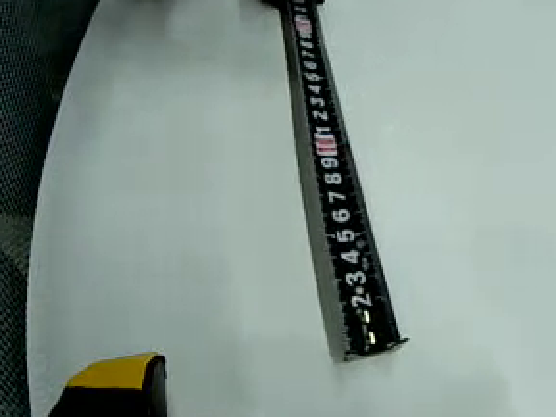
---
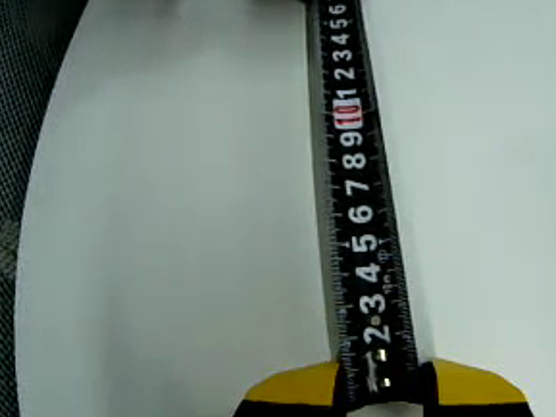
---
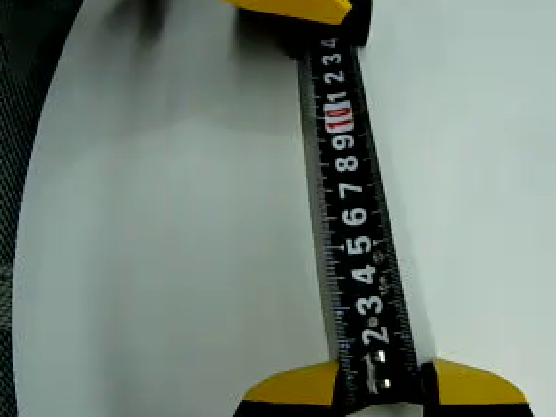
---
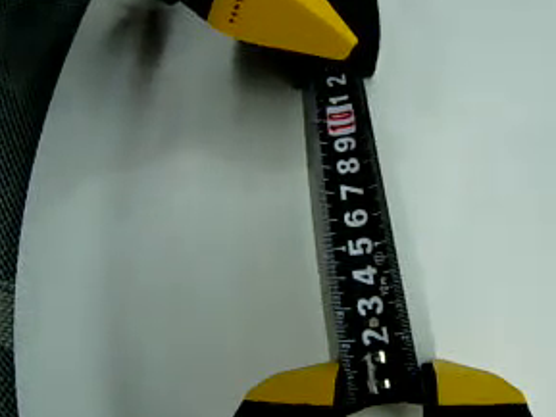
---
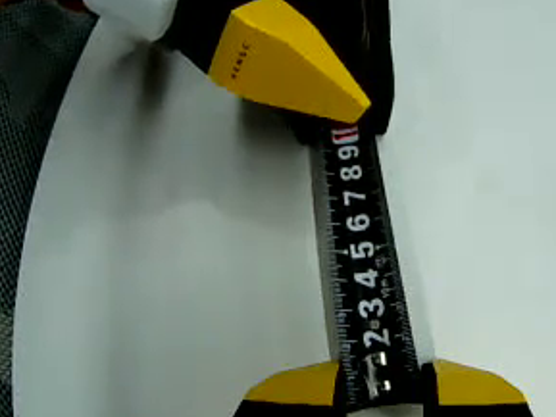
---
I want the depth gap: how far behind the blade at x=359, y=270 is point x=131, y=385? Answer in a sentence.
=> That's about 2.9 cm.
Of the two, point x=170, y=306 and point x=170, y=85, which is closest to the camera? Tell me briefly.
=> point x=170, y=306
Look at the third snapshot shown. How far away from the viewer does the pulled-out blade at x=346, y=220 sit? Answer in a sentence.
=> I'd say 12.6 cm.
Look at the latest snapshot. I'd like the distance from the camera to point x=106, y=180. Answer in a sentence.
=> I'd say 19.1 cm.
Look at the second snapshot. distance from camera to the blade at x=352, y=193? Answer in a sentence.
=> The camera is 12.8 cm from the blade at x=352, y=193.
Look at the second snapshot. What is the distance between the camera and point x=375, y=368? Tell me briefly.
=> Roughly 10.7 cm from the viewpoint.
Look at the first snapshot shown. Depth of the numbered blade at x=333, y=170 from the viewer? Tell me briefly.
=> 19.6 cm or so.
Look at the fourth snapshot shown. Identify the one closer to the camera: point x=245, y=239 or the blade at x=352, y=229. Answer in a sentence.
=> It looks like the blade at x=352, y=229 is nearer.
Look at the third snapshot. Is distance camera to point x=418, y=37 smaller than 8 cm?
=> no
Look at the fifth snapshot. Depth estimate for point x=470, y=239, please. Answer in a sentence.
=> Point x=470, y=239 sits about 13.7 cm away.
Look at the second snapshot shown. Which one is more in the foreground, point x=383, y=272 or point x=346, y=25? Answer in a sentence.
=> Point x=383, y=272 is closest.
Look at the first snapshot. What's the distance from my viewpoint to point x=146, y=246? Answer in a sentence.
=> I'd estimate 19.8 cm.
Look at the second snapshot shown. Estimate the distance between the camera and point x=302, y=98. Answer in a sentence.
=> I'd say 16.8 cm.
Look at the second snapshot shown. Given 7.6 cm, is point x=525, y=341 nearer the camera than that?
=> no
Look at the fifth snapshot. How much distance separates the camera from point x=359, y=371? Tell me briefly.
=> Approximately 10.8 cm.
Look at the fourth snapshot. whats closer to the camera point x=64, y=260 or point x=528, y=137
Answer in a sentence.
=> That's point x=528, y=137.
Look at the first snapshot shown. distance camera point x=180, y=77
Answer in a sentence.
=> The camera is 24.5 cm from point x=180, y=77.
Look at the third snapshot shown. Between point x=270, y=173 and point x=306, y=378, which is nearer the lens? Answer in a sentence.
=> Point x=306, y=378 is closer to the camera.
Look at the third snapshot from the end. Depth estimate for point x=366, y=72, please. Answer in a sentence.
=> Point x=366, y=72 sits about 16.6 cm away.
